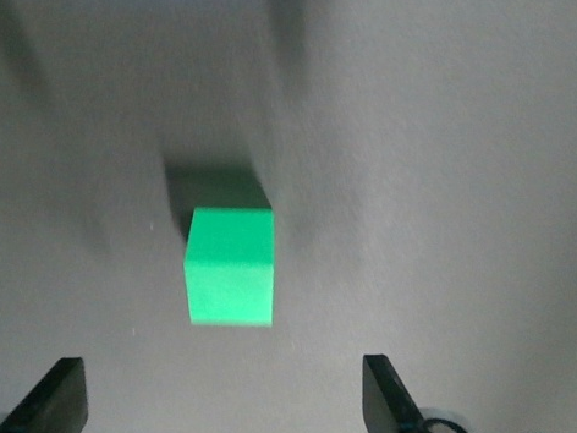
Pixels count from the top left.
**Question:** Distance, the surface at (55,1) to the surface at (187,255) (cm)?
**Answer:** Straight line: 9.9 cm.

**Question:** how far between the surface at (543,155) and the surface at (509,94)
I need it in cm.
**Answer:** Around 3.3 cm.

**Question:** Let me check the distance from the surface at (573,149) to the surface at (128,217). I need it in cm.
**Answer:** Straight line: 18.2 cm.

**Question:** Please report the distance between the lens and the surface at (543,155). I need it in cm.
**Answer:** Its depth is about 18.9 cm.

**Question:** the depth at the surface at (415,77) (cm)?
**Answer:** 16.8 cm.

